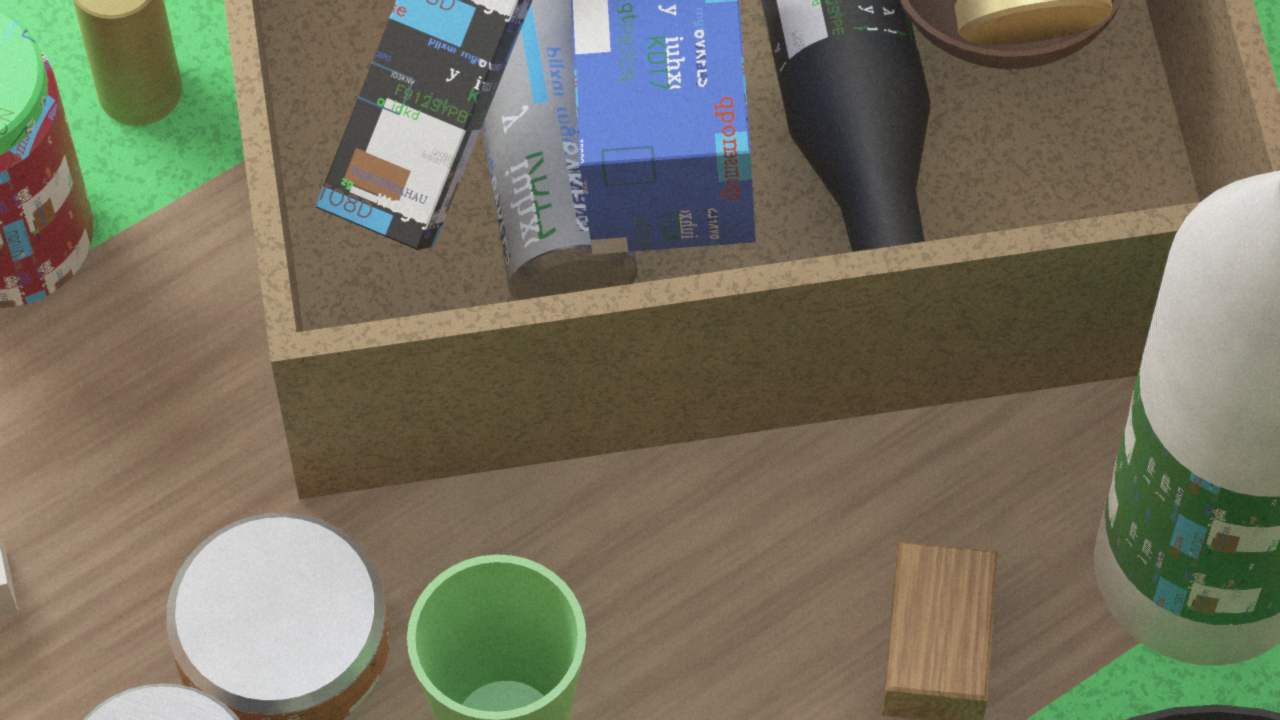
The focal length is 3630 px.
3D distance between the block at [940, 633] and the can at [280, 619] - 0.26 meters.
measured depth of the can at [280, 619] - 1.40 meters.
depth to the cup at [497, 641] - 1.40 meters.
estimated depth of the bottle at [856, 108] - 1.48 meters.
lens-to-pixel [90, 451] distance - 1.47 meters.
depth at the block at [940, 633] - 1.40 meters.
